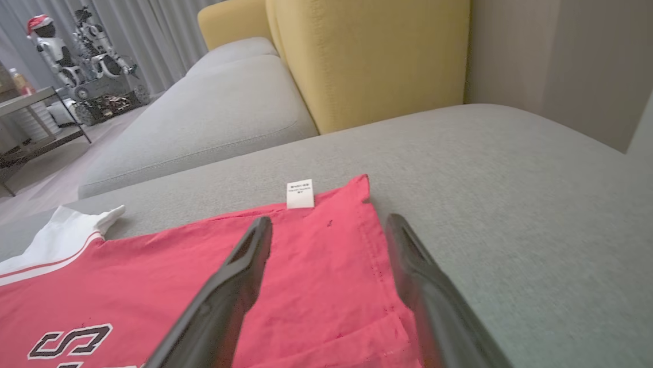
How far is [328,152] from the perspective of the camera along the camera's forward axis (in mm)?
382

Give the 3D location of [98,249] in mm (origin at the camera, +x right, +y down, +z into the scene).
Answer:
(-223, 64, 267)

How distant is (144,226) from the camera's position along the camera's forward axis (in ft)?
1.008

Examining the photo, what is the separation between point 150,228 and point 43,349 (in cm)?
13.3

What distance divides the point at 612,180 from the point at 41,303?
52.7 centimetres

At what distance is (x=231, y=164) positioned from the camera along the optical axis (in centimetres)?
41.7

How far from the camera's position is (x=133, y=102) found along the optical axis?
2947 millimetres

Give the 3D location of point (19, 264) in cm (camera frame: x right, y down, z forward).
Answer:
(-34.7, 9.0, 29.8)

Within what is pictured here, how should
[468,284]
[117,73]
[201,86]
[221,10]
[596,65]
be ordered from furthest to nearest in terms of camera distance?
[117,73]
[221,10]
[201,86]
[596,65]
[468,284]

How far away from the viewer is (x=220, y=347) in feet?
0.209

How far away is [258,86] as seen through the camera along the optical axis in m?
0.874

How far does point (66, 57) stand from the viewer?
286.8 centimetres

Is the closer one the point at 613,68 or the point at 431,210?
the point at 431,210

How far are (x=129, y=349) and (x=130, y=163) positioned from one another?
54.4 cm

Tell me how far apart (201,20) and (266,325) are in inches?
120.25

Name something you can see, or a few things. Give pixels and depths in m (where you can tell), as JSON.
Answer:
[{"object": "yellow cushion", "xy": [371, 47], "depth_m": 0.516}, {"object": "red hem", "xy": [325, 360], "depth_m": 0.155}, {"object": "low table", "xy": [3, 110]}]

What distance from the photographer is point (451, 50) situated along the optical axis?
0.549 m

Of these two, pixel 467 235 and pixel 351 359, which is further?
pixel 467 235
